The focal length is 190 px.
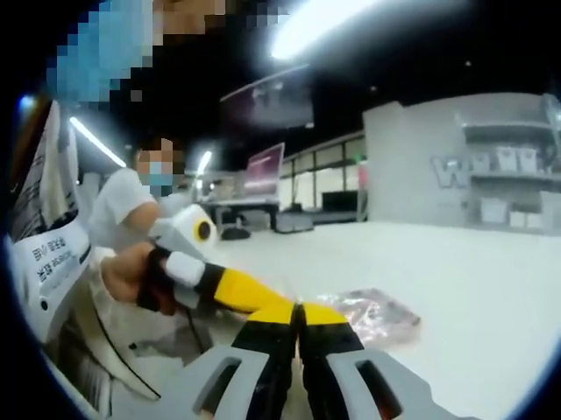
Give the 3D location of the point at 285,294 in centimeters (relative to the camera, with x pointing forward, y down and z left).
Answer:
(21.8, 9.6, 0.9)

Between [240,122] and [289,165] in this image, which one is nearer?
[240,122]

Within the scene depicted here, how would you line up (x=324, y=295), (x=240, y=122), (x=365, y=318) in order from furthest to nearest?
1. (x=240, y=122)
2. (x=324, y=295)
3. (x=365, y=318)

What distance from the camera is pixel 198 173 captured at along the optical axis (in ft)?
17.454

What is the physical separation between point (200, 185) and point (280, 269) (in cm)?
597.4

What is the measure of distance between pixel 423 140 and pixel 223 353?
10.152 ft

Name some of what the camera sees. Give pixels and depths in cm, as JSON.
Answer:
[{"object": "monitor", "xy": [267, 171], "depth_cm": 82.1}]

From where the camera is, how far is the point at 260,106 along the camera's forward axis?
0.771 metres

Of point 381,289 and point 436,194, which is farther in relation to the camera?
point 436,194

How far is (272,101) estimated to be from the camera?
0.740m

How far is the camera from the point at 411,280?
0.232 metres

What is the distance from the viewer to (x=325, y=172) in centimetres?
446.8

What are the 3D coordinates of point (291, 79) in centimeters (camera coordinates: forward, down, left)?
(68.1, -63.6, 0.6)

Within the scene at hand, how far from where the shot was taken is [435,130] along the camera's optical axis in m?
1.919

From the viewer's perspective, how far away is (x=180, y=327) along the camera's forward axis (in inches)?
5.29

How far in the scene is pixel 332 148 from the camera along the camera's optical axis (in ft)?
13.990

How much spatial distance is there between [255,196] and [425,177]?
2507mm

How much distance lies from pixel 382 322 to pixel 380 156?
305.6 centimetres
